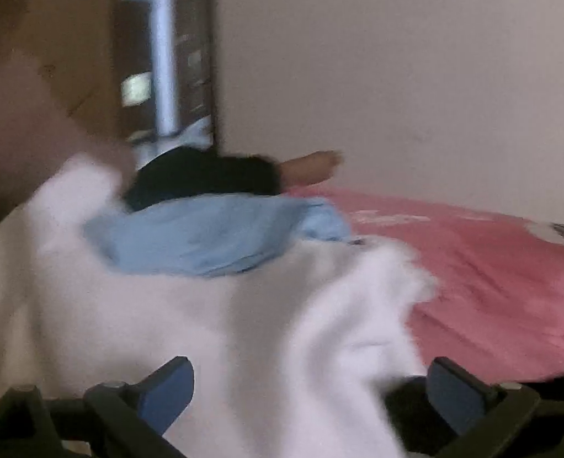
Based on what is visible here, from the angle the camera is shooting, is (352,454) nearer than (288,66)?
Yes

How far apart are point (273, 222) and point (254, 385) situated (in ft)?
0.558

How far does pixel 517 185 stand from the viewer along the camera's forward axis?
3.813 ft

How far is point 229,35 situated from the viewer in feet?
4.404

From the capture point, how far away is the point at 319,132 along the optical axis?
135.6cm

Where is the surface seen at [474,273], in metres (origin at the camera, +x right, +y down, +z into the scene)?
(0.235, 0.051, 0.466)

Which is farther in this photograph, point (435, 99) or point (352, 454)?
point (435, 99)

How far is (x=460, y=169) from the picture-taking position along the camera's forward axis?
1.219 metres

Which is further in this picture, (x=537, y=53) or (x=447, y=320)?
(x=537, y=53)

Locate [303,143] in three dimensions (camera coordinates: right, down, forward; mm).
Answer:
(72, -291, 1390)

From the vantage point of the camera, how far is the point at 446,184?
4.122ft

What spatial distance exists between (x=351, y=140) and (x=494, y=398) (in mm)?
1294

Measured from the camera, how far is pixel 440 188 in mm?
1270

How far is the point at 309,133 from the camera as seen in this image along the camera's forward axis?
1371 millimetres

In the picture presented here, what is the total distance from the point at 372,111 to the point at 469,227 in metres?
0.776

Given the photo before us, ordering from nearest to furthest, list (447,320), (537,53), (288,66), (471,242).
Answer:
(447,320), (471,242), (537,53), (288,66)

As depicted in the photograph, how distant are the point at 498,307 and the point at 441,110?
36.62 inches

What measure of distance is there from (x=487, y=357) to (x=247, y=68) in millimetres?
1265

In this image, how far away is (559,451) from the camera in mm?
56

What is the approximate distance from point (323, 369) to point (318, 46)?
125.1cm

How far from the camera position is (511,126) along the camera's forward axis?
1.108m

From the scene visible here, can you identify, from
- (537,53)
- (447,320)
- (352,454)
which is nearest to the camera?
(352,454)

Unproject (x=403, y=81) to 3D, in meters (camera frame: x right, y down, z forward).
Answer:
(0.366, -0.464, 1.193)
